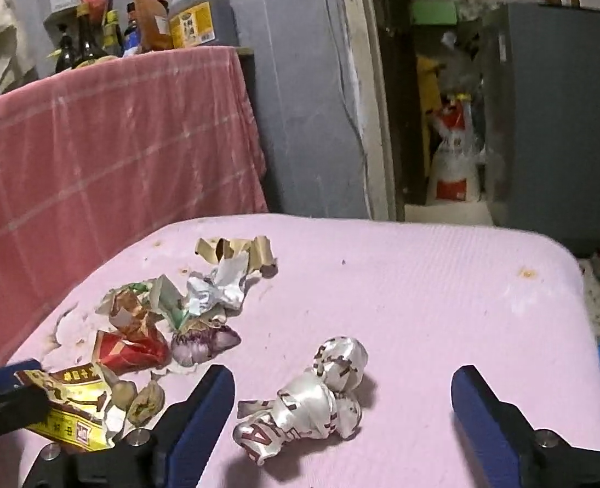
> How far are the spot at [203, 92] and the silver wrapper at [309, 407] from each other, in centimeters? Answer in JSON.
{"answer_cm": 54.4}
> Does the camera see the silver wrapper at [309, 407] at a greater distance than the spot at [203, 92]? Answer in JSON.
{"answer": false}
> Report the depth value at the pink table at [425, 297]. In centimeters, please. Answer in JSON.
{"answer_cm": 19.1}
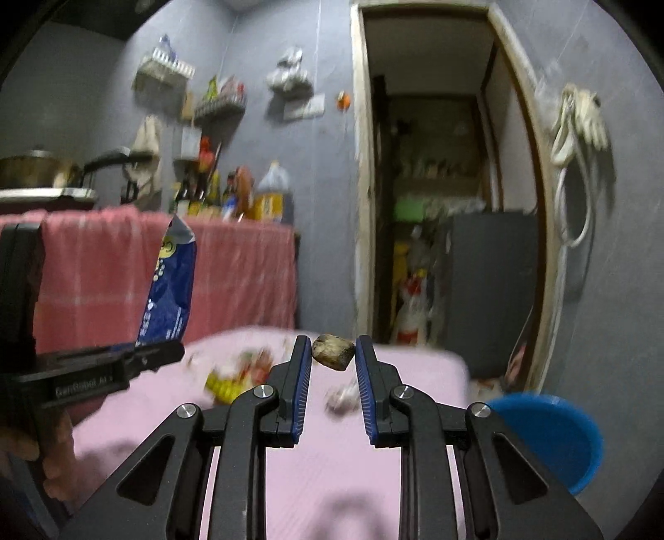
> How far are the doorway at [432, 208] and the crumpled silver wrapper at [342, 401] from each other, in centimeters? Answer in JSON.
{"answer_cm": 193.7}
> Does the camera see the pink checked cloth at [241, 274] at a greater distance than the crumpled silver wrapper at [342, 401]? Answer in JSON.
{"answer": true}
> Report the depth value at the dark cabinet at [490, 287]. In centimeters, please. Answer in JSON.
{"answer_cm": 103.2}
